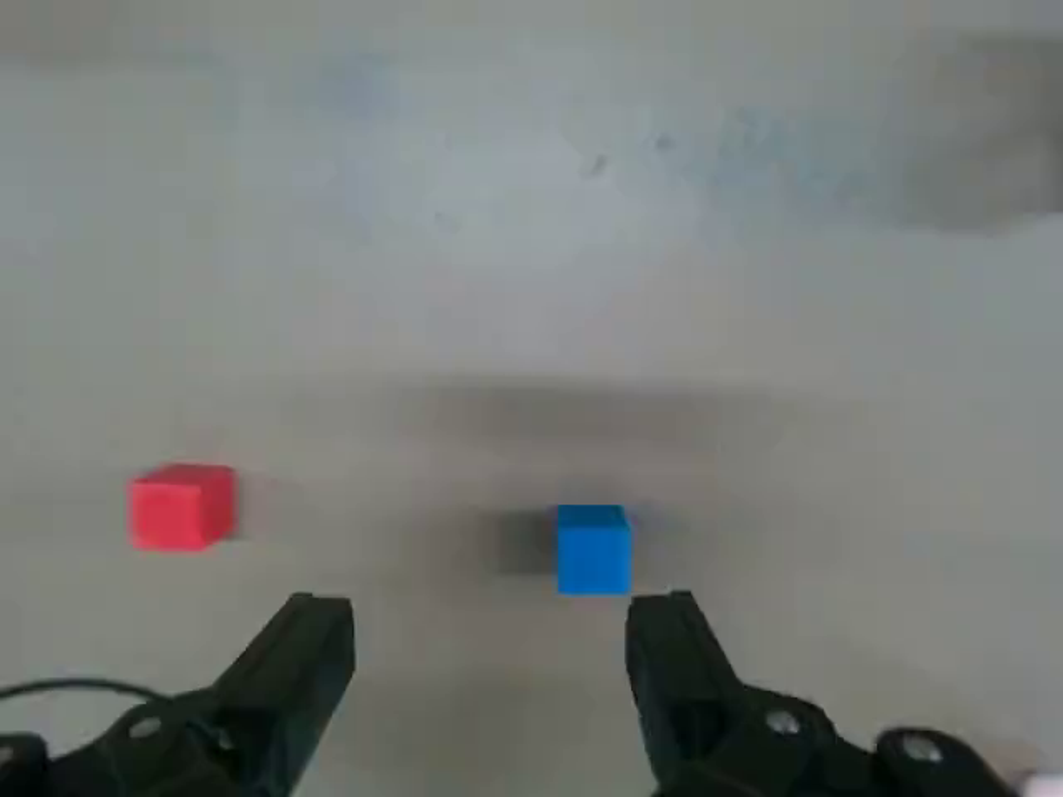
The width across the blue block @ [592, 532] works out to 34mm.
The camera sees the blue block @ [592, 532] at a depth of 306mm.
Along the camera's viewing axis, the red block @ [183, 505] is 309mm out.
